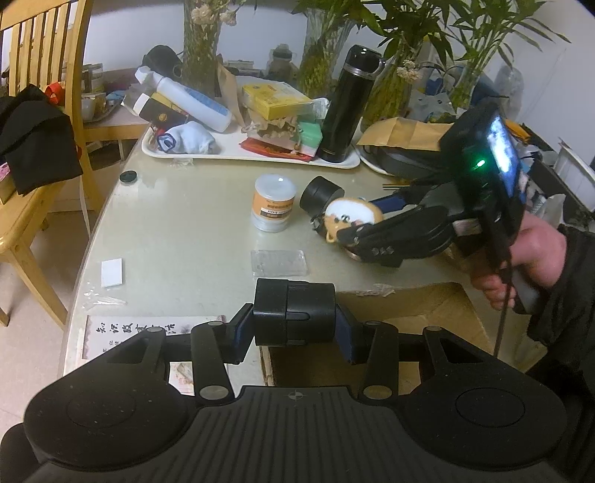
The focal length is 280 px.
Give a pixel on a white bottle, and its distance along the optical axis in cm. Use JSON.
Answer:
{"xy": [190, 99], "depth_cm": 43.9}

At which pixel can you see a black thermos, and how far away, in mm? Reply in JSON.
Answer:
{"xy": [348, 104], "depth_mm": 440}

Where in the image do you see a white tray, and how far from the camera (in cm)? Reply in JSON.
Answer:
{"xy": [260, 156], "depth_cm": 47.4}

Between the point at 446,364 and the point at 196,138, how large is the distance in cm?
46.5

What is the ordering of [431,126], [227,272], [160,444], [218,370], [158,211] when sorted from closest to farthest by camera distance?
[160,444] → [218,370] → [227,272] → [158,211] → [431,126]

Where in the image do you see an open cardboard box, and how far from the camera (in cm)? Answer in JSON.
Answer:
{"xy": [439, 316], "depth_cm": 30.3}

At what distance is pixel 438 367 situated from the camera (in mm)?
68

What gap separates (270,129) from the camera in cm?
43.8

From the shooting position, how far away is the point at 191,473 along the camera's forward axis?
3.4 cm

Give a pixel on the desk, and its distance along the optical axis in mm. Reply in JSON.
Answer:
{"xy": [186, 238], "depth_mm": 332}

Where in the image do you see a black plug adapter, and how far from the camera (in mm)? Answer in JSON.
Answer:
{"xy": [294, 313], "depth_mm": 129}

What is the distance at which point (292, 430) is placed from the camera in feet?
0.160

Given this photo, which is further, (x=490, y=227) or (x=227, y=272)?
(x=227, y=272)

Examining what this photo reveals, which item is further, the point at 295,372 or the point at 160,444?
the point at 295,372

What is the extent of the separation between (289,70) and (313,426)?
3.195ft

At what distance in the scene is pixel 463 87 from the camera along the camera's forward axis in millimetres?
590

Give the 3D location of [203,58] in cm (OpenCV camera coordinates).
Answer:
(-18.6, -38.6, 44.4)

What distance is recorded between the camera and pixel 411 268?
0.388 m

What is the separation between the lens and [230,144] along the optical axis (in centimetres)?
48.7

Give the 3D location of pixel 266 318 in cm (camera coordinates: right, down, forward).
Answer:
(-1.4, 3.3, 12.8)

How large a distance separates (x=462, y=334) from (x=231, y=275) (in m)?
0.277

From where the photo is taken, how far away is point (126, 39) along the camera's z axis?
2.217ft

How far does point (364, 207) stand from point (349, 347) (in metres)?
0.202
